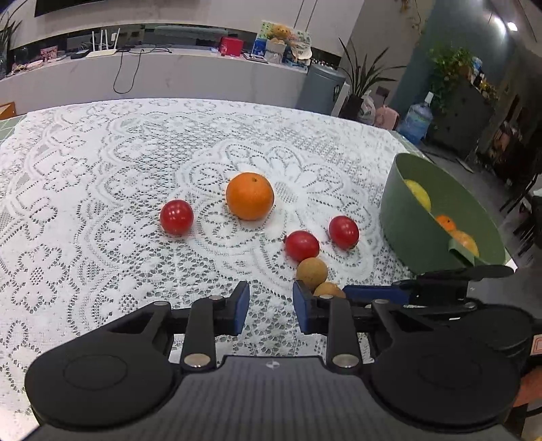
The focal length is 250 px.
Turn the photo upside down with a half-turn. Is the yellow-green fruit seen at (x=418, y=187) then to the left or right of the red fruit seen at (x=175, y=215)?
left
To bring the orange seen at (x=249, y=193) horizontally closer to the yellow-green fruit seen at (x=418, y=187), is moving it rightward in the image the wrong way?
no
